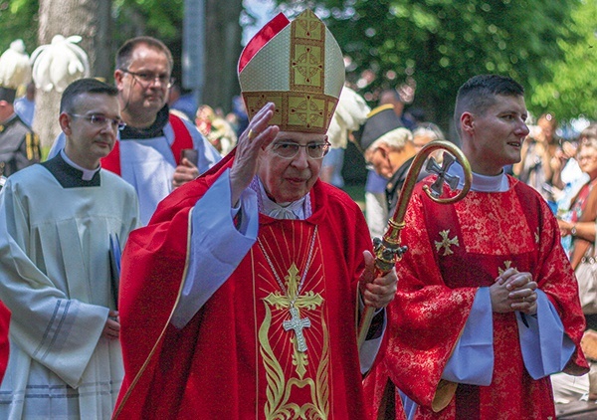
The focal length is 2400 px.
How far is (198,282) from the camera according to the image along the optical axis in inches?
314

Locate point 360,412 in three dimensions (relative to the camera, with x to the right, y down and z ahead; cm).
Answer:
(23, 75, 890)

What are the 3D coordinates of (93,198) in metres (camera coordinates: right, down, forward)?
(-0.98, -0.05, 11.46)

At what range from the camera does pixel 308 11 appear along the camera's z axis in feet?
28.1

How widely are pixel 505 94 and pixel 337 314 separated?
2230 millimetres

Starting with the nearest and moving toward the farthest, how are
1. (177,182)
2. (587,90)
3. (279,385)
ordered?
(279,385) → (177,182) → (587,90)

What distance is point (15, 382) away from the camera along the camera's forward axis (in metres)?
11.1

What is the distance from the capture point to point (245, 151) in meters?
7.88

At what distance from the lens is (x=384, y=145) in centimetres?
1766

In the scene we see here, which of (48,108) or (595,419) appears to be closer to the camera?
(595,419)

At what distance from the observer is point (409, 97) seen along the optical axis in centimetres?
4541

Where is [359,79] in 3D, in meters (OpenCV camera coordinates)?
(1.08, -2.31, 42.37)

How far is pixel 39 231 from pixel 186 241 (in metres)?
3.20

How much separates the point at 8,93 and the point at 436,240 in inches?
448

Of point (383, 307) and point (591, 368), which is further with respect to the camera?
point (591, 368)

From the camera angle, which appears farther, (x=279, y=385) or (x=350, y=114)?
(x=350, y=114)

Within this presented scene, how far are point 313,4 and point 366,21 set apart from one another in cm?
148

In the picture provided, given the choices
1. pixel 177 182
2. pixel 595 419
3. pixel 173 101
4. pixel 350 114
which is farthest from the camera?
pixel 173 101

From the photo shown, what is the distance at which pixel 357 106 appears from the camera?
810 inches

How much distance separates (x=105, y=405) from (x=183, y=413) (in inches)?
124

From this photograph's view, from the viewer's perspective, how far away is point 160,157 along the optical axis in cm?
1391

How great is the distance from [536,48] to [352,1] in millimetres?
3362

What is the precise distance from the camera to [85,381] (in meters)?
11.1
